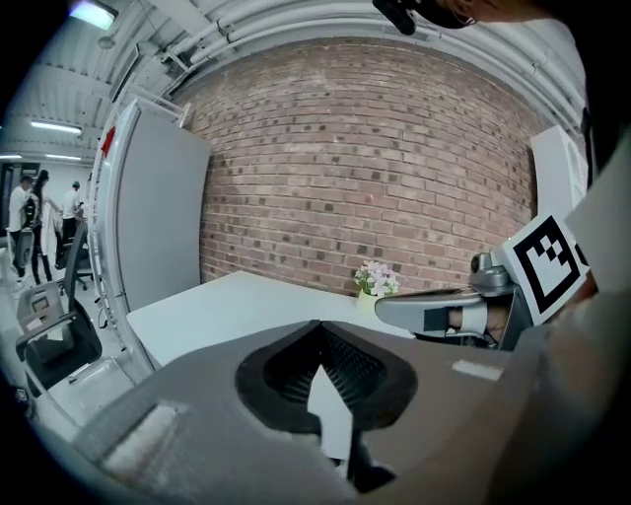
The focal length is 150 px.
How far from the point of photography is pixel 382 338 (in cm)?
7.1

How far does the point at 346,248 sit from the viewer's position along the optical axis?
0.679m

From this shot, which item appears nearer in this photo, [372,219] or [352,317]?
[352,317]

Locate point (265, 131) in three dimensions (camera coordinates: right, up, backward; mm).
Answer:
(-290, 662, -680)

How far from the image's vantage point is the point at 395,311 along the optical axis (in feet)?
0.391

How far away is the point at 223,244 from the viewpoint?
0.822 m

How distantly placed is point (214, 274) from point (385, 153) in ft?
3.972

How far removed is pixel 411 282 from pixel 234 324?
2.438 feet

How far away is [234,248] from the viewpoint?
80.8cm

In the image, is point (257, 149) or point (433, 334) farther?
point (257, 149)

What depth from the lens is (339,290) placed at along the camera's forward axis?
0.711 m

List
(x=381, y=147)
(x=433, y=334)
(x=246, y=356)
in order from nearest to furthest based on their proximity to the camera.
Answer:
1. (x=246, y=356)
2. (x=433, y=334)
3. (x=381, y=147)

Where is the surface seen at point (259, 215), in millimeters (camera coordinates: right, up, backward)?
(-305, 181, -747)

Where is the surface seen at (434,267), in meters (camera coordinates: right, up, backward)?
(0.558, -0.087, -0.604)

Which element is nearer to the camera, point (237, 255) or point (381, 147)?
point (381, 147)

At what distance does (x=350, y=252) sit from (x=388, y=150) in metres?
0.519

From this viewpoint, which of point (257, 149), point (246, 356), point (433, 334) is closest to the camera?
point (246, 356)

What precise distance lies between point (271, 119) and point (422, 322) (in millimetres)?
1034

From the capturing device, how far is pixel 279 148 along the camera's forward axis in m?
0.678

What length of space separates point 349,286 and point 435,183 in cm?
64.0

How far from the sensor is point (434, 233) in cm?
58.6

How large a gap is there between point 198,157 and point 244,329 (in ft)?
3.053

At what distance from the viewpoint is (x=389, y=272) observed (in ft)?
1.771
